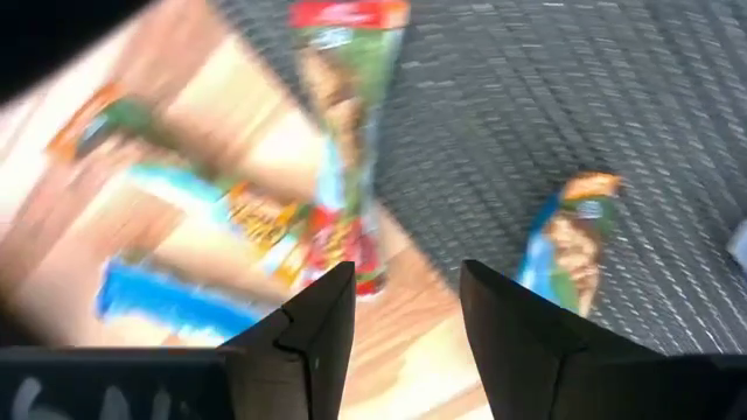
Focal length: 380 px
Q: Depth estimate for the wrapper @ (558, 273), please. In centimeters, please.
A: 16.8
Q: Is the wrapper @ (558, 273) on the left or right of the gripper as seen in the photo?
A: right
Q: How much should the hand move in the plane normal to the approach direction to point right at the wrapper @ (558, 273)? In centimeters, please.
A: 7.1 to the right, 2.7 down
